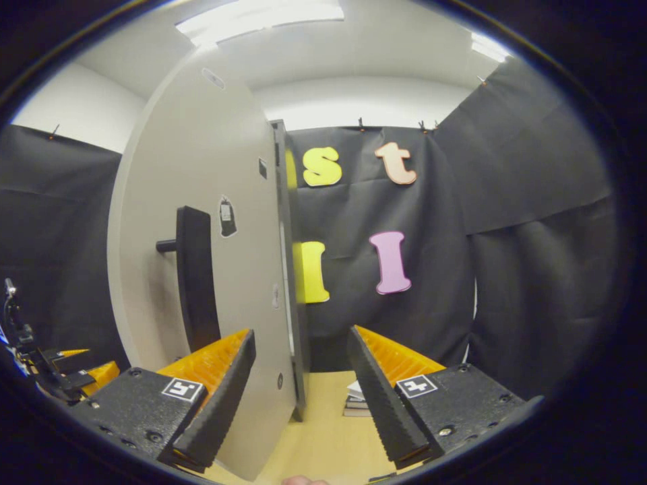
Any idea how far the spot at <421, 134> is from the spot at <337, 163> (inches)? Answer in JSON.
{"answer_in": 22.6}
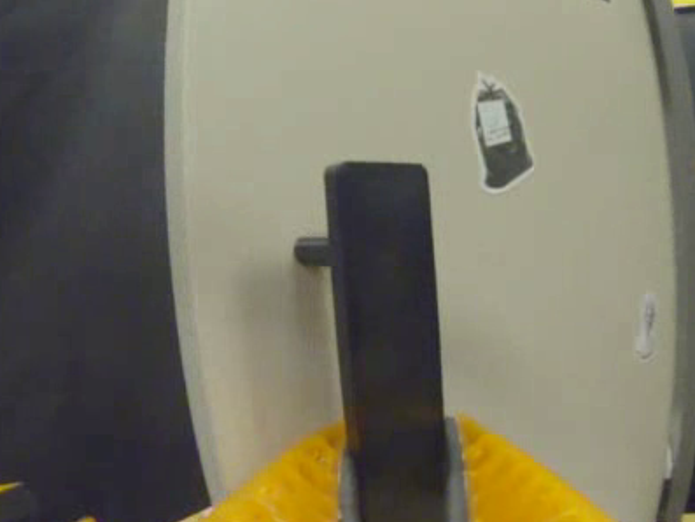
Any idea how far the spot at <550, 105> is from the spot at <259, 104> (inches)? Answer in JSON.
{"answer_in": 5.7}
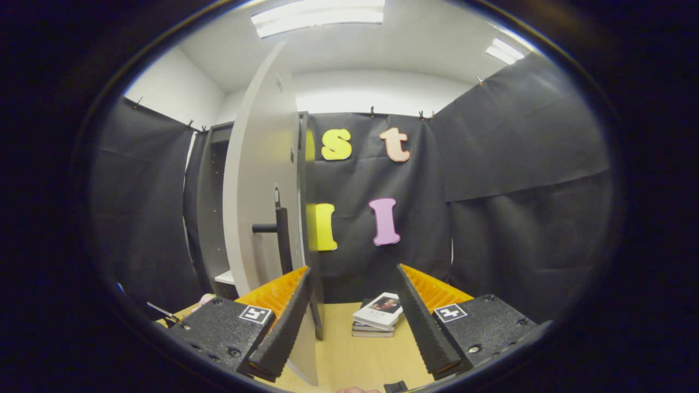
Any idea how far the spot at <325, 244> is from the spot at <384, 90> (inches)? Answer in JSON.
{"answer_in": 60.0}
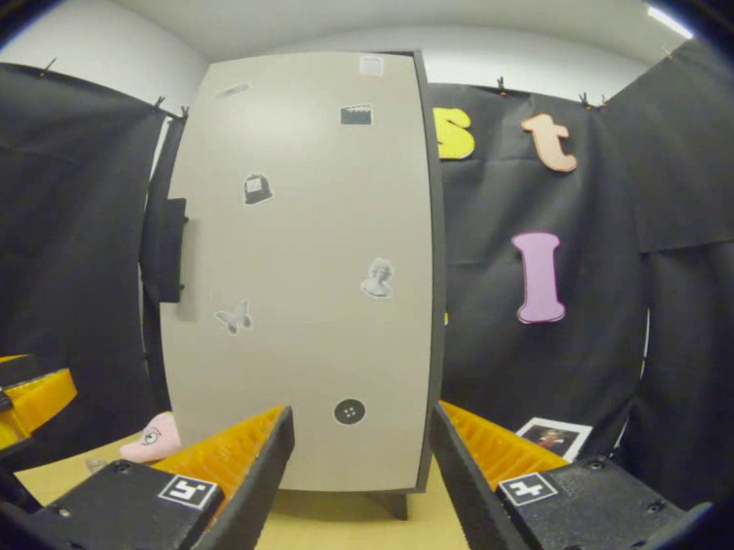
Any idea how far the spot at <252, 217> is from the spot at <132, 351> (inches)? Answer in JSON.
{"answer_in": 47.8}
